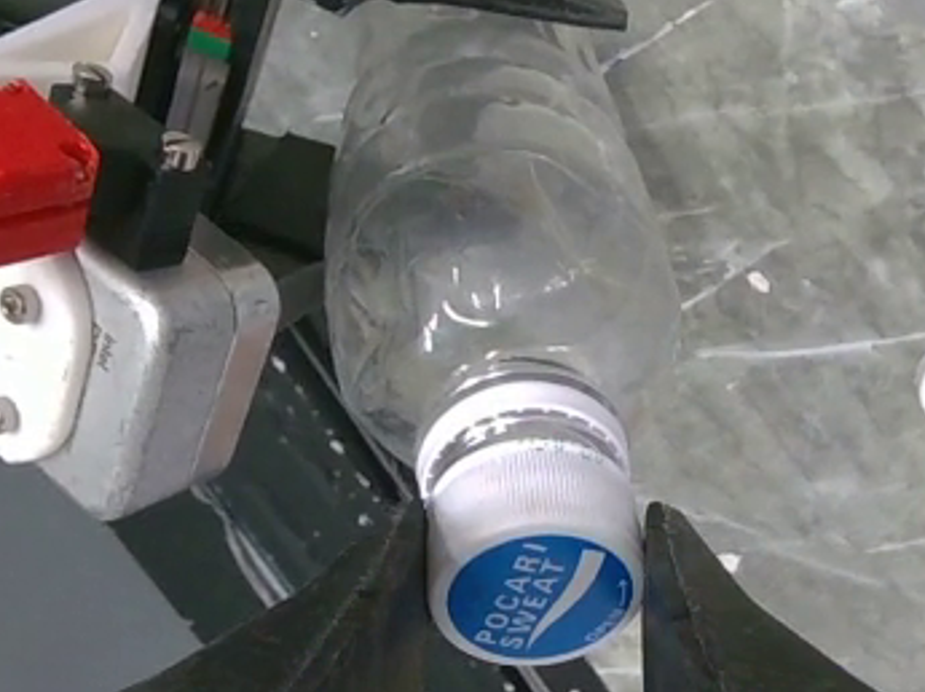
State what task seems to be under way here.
A gripper seems to be grasping something by its cap, perhaps to open it or pick it up.
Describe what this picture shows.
A clear plastic bottle with a white and blue Pocari Sweat cap sits between dark gripper fingers over a grey-green marbled surface, with metal, red and black machine parts on the left.
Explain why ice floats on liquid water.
Ice is less dense than liquid water because its molecules spread out into an open crystal structure as it freezes.
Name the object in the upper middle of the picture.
A clear plastic bottle.
